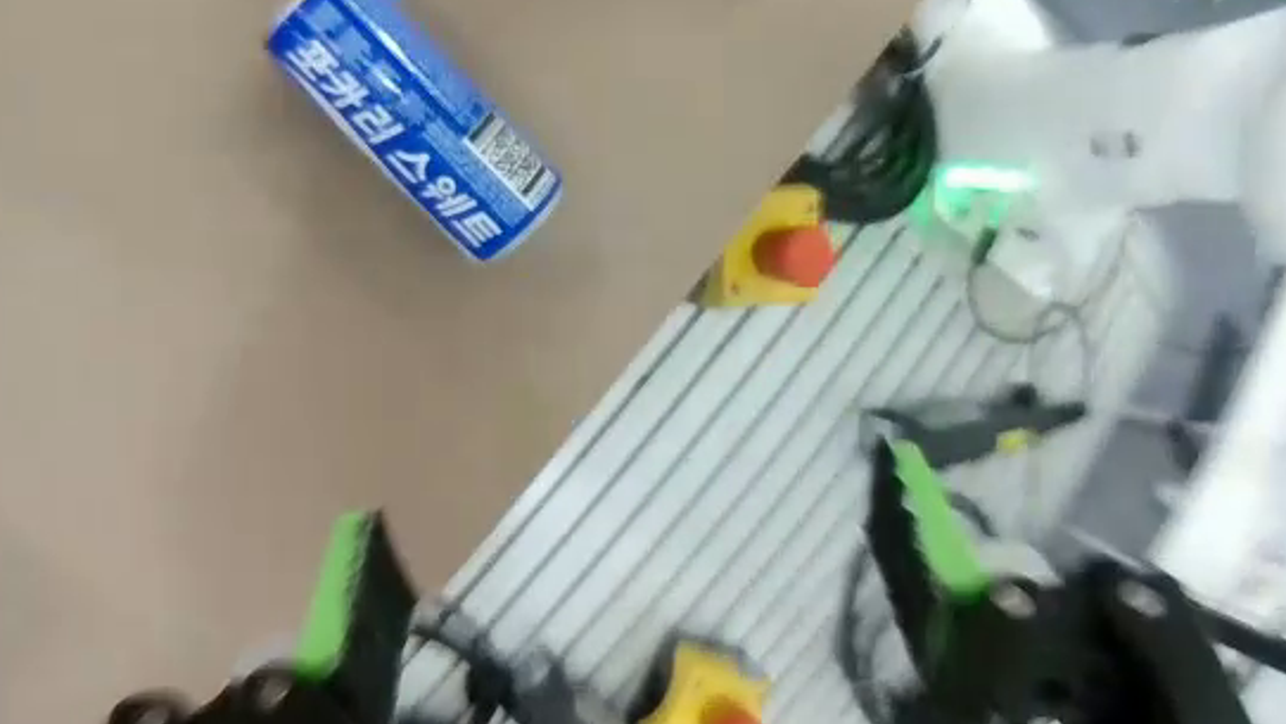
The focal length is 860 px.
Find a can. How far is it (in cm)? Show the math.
Position in the image: (409, 143)
Endpoints: (371, 155), (462, 71)
Size in pixels = √((462 − 371)² + (155 − 71)²) = 124 px
Actual size ≈ 5.0 cm
Distance from the camera = focal length × actual size ÷ size in pixels = 860 × 5.0 ÷ 124 = 34.7 cm
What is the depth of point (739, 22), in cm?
42.4
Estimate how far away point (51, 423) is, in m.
0.332
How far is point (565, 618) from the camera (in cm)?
57.7
